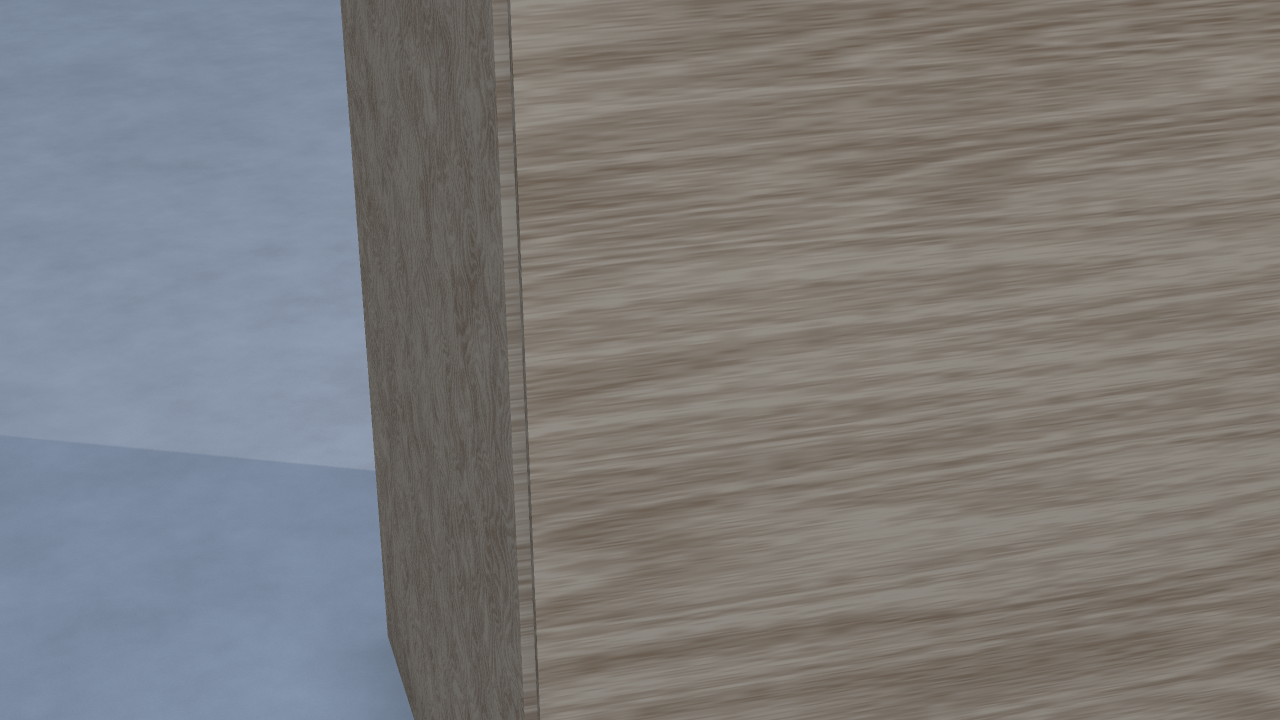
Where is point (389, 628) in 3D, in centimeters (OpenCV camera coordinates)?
(-10.7, 11.5, 88.9)

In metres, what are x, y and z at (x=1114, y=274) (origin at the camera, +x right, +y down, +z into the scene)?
(0.129, -0.023, 0.566)

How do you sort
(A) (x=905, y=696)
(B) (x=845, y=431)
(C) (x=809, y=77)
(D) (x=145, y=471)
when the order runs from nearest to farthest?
1. (C) (x=809, y=77)
2. (B) (x=845, y=431)
3. (A) (x=905, y=696)
4. (D) (x=145, y=471)

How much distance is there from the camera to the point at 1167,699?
2.064 feet

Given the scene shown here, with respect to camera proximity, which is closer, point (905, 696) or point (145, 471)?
point (905, 696)

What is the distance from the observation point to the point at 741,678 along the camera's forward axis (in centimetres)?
58.4

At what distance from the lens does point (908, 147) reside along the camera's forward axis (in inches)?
21.06

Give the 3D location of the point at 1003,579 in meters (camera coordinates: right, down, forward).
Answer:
(0.104, 0.063, 0.595)

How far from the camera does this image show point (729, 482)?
55.9cm

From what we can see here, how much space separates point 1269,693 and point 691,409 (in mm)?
221

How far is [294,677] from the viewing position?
87.0 centimetres

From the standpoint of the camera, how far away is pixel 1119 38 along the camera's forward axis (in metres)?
0.539

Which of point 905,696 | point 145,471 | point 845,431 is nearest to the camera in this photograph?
point 845,431

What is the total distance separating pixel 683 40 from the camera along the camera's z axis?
19.98 inches

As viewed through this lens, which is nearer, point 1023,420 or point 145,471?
point 1023,420

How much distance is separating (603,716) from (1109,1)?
0.235 meters

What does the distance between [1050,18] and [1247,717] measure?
0.786ft

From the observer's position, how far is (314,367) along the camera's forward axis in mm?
1168

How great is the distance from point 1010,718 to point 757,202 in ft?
0.615

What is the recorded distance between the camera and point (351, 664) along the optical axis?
878 millimetres

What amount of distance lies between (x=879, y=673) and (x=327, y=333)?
0.674 meters

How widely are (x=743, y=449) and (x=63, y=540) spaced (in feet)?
1.727
